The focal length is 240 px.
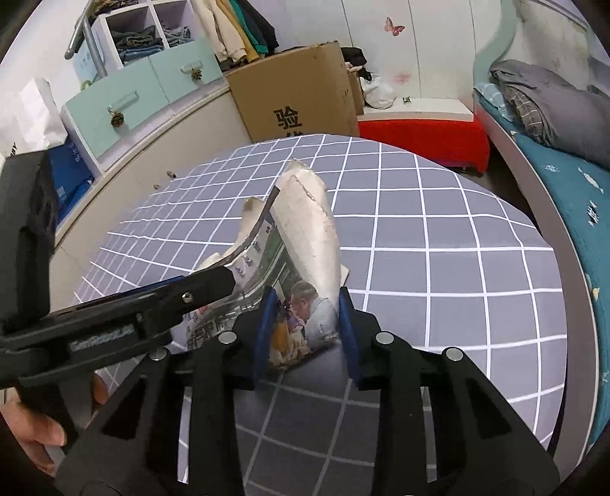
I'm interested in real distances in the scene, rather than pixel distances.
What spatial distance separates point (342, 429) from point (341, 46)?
5.331 feet

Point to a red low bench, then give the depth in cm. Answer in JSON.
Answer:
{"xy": [423, 133], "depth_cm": 106.9}

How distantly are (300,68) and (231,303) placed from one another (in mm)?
871

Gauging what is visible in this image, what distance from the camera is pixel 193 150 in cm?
75.2

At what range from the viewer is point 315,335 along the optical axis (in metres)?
0.102

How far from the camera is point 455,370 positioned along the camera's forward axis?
0.055 meters

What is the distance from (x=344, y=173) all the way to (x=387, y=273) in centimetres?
12.4

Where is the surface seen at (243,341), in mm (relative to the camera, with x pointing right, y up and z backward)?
(-22, -37, -75)

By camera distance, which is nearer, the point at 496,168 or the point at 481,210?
the point at 481,210

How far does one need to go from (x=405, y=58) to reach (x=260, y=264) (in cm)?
154.8

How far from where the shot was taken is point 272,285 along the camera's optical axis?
0.127 meters

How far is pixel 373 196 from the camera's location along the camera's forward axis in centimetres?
19.5

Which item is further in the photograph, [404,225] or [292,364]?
[404,225]

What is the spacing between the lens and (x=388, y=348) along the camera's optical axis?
0.069 metres

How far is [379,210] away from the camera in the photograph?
182 millimetres

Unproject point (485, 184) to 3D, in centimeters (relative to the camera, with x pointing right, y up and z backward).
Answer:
(106.1, 30.0, -107.2)

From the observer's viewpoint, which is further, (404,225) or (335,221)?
(335,221)

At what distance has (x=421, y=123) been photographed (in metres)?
1.037
